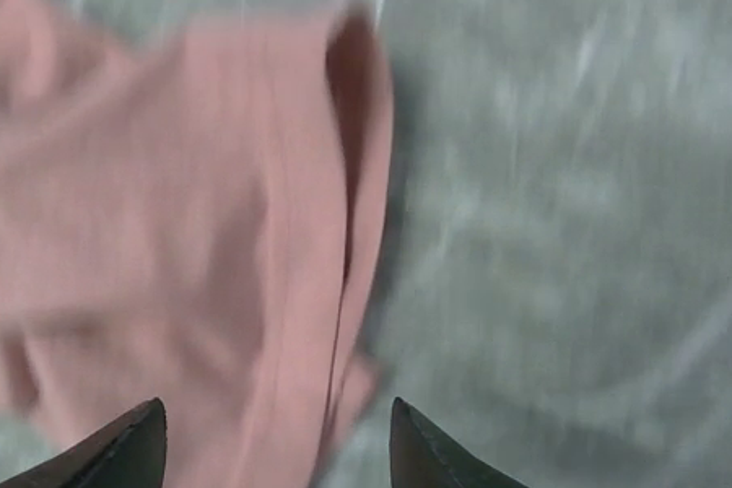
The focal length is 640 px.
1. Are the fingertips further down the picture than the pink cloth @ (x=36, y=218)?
yes
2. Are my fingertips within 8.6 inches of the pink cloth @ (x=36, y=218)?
yes
